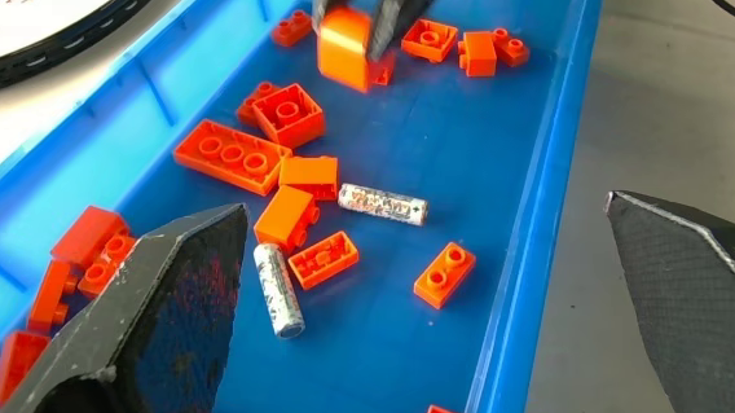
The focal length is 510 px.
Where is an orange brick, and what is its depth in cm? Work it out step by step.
Position in the image: (436, 285)
Edges: (425, 299), (463, 250)
Size in the image = √((463 - 425)² + (299 - 250)²) = 62 px
True size ≈ 2.9 cm
Depth = focal length × true size / size in the image = 510 × 2.9 / 62 = 23.9 cm
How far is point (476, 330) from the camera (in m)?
0.226
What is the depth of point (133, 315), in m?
0.061
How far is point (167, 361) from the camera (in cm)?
6.5
